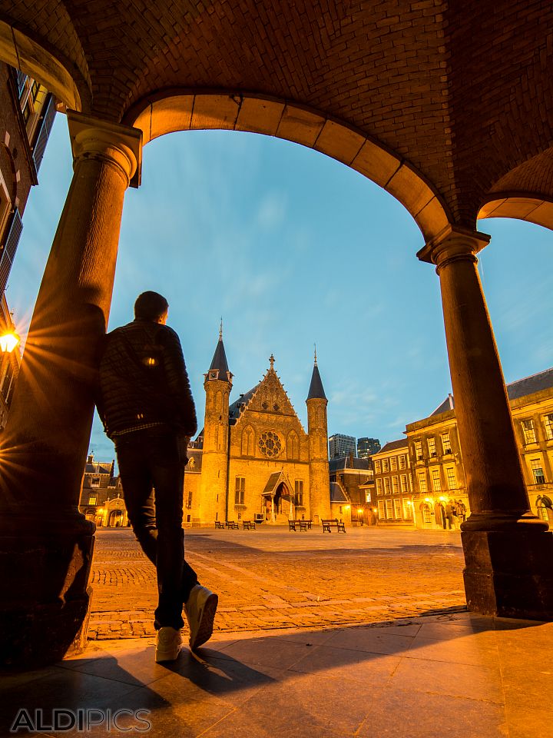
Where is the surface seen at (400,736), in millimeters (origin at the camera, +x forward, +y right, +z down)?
(1278, 415, 1228)

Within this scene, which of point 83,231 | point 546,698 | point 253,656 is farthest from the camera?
point 83,231

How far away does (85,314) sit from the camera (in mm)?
2775

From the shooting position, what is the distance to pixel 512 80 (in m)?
4.86

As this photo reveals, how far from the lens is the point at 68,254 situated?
292cm

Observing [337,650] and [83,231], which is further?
[83,231]

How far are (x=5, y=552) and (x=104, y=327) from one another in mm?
1547

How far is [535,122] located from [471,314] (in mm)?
2935

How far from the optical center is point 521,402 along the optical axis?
2678cm

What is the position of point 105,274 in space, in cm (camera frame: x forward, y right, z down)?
(303, -135, -75)

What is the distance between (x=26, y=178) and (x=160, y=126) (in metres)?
12.5

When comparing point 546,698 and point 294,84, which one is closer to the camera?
point 546,698

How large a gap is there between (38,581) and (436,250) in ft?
17.3

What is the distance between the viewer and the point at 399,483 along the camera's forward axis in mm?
37875

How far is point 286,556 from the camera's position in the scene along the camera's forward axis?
8773 millimetres

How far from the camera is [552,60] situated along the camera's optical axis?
185 inches

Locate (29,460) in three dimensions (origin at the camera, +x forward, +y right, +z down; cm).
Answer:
(241, -156, 57)

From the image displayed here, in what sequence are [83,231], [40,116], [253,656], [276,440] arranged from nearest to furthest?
[253,656], [83,231], [40,116], [276,440]

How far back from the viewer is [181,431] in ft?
7.73

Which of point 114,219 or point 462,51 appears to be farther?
point 462,51

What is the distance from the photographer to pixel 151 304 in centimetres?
266

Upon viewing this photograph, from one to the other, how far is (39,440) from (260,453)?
32.4 metres

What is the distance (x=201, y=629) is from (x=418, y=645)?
132cm
